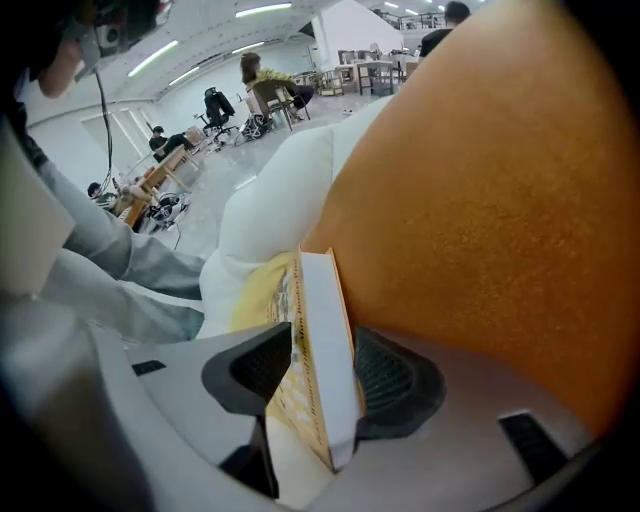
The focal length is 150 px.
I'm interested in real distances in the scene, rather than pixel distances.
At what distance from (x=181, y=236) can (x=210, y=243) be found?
40.8 cm

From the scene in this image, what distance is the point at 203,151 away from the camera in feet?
7.893

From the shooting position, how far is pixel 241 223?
0.346 metres

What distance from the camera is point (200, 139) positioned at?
143.46 inches

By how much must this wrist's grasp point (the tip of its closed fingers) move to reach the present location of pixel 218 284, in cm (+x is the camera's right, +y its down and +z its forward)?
(-27.0, 4.1, 25.5)

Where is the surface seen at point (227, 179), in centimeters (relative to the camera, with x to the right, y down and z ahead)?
(-87.0, -66.3, 121.4)

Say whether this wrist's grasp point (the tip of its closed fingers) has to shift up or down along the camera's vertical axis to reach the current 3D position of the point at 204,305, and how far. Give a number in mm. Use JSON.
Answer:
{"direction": "down", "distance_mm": 111}

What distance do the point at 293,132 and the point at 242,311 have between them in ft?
6.477

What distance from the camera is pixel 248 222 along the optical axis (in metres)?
0.342

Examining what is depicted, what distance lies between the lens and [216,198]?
3.471 ft

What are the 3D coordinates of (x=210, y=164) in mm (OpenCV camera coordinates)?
(-1531, -1196, 1670)

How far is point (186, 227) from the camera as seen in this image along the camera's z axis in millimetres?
927

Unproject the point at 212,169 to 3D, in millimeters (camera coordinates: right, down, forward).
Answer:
(-1334, -999, 1510)

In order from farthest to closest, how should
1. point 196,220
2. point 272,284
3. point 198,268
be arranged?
point 196,220, point 198,268, point 272,284

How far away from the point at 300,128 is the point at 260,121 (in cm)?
63.1

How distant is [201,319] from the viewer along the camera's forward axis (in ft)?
1.390

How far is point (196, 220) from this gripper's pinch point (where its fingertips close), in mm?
1278

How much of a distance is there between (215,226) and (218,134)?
356.8 cm

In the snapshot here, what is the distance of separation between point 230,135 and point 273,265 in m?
3.842

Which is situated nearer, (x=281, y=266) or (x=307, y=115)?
(x=281, y=266)

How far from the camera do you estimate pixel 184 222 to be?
0.976 m

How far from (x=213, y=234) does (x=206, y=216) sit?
0.270 m

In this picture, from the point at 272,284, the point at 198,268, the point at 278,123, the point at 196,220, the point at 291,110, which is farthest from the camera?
the point at 278,123

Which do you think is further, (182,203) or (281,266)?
(182,203)

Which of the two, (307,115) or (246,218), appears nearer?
(246,218)

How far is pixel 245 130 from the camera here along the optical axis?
1699mm
